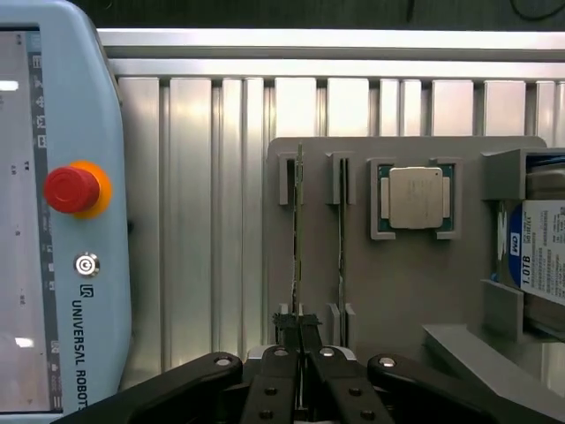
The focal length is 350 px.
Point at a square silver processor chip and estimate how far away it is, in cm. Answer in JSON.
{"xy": [417, 185], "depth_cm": 24.5}
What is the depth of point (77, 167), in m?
0.214
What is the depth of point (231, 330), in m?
0.268
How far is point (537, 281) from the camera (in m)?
0.215
